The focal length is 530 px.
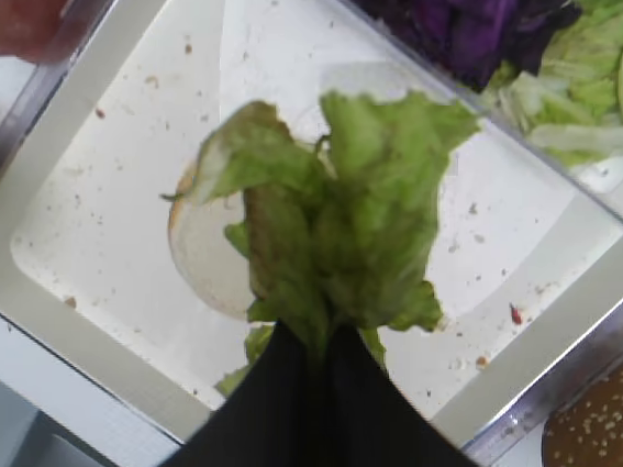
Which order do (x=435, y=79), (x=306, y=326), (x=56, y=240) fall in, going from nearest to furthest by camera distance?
1. (x=306, y=326)
2. (x=435, y=79)
3. (x=56, y=240)

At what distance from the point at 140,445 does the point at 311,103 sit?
21.8cm

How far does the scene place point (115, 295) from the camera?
288 millimetres

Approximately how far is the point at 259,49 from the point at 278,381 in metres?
0.19

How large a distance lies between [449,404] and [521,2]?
19.6cm

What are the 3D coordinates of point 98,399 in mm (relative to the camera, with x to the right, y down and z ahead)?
(-120, 93, 310)

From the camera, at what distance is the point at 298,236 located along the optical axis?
0.353ft

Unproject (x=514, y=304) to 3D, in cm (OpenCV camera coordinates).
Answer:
(10.1, 3.5, 26.7)

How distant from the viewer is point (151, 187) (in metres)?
0.27

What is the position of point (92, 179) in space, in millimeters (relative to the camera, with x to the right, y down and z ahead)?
(-109, -27, 271)

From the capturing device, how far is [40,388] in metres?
0.31

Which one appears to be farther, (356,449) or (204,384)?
(204,384)

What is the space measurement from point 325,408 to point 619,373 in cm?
19.1

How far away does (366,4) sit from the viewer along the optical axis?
21.5cm

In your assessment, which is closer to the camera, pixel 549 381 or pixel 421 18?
pixel 421 18

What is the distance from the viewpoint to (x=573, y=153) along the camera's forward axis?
0.23 meters

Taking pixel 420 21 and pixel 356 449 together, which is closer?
pixel 356 449

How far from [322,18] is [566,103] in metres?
0.11

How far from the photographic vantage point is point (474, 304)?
0.884 ft

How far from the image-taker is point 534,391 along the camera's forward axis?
0.26 metres

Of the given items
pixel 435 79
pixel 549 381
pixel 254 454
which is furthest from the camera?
pixel 549 381

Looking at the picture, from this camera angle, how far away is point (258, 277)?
0.362 ft

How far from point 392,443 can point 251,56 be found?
0.689ft
